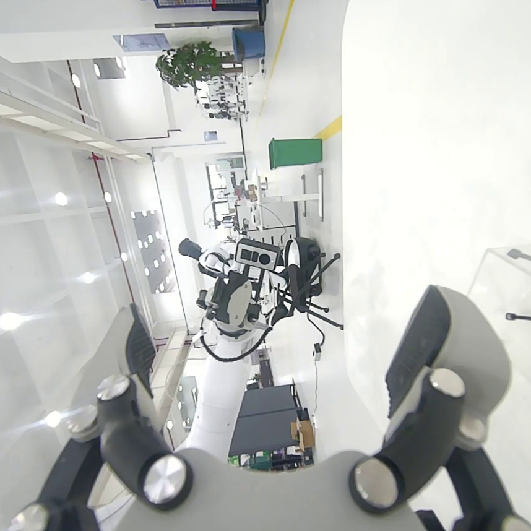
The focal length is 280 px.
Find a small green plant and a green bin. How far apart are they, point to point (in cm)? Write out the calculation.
Small green plant: at (187, 64), depth ≈ 441.1 cm
Green bin: at (291, 150), depth ≈ 240.8 cm
Gap in the image plane ≈ 280.6 cm
Depth gap = 441.1 - 240.8 = 200.3 cm
Straight-line distance = √(gap in the image plane² + depth gap²) = √(280.6² + 200.3²) = 344.8 cm
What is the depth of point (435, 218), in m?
0.243
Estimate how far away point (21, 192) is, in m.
4.837
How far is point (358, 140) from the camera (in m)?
0.383
